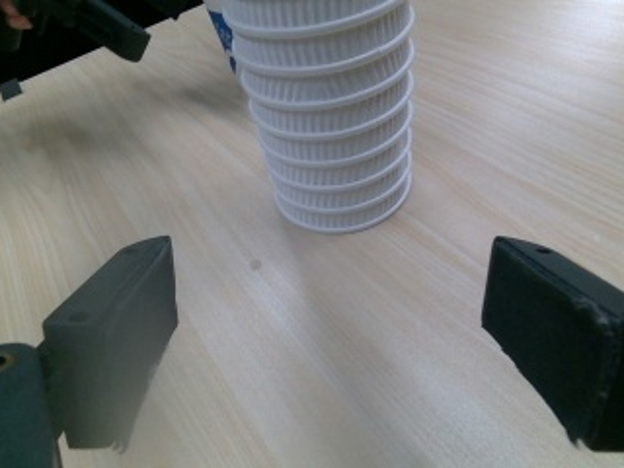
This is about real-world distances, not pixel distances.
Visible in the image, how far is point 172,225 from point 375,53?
152 mm

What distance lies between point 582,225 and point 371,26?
13.7 cm

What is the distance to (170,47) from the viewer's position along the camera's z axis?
437 mm

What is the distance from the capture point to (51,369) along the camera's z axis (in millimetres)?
63

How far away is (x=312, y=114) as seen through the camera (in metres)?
0.174

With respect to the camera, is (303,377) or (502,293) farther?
(303,377)

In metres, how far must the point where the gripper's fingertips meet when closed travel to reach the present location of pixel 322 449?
0.083

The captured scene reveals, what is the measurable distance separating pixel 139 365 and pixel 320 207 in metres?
0.145

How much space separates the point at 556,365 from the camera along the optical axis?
3.06 inches

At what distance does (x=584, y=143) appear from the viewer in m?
0.243

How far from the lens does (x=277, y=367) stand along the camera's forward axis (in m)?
0.178

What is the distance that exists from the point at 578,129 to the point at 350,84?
0.538ft

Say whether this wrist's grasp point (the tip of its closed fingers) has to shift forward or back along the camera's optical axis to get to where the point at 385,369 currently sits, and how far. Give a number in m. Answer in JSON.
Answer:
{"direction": "forward", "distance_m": 0.058}

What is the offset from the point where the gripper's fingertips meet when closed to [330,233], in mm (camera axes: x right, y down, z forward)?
(6, -7, 110)

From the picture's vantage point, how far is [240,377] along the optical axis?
6.96 inches

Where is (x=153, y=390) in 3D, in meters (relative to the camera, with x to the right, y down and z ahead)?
(-0.068, 0.067, 0.178)

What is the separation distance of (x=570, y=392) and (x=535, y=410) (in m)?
0.092

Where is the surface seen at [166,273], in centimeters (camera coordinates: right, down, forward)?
(-3.2, 0.9, 9.1)

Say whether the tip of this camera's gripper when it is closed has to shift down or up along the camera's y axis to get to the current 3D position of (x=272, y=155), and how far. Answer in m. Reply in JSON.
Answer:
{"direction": "up", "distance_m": 0.044}

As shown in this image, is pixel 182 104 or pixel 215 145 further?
pixel 182 104

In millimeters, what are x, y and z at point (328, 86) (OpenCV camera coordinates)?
(6, -57, 165)

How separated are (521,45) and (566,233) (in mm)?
190

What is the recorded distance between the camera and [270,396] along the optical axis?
169 millimetres

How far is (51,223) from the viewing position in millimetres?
268

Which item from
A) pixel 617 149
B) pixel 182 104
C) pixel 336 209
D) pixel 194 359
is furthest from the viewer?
pixel 182 104

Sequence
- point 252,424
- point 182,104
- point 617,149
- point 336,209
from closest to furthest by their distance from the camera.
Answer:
point 252,424, point 336,209, point 617,149, point 182,104

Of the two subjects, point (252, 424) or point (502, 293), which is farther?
point (252, 424)
